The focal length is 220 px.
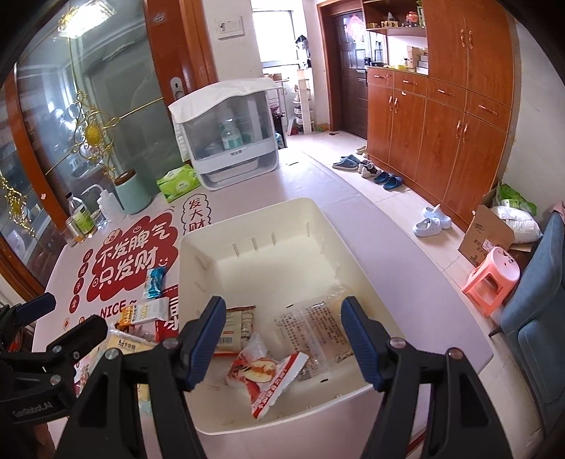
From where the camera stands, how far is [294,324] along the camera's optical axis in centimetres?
24.8

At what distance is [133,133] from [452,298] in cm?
94.7

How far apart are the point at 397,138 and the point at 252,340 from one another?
190.2 centimetres

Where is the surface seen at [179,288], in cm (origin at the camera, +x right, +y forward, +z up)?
(-13.9, 26.2, -6.1)

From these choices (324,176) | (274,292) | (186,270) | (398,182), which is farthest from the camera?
(398,182)

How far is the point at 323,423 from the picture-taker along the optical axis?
0.193 m

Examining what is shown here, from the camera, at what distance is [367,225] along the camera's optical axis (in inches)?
16.44

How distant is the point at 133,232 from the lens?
0.522 metres

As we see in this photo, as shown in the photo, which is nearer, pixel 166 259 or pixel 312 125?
pixel 166 259

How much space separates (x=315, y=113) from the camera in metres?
2.781

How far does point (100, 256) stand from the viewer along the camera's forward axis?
0.473 meters

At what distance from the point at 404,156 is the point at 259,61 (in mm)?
1520

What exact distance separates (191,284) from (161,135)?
1.884 feet

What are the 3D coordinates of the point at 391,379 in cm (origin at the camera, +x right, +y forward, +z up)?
(4.0, 6.0, -5.0)

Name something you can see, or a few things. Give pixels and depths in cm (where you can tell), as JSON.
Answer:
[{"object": "pink stool", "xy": [491, 279]}, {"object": "brown-labelled packet", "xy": [235, 328], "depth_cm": 28.3}, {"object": "blue sofa", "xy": [533, 318]}, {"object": "red-and-white packet", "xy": [268, 371], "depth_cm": 19.9}]

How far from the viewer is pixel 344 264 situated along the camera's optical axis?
0.293 metres

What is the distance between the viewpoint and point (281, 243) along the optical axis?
1.331 feet

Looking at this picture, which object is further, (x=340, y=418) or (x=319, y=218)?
(x=319, y=218)
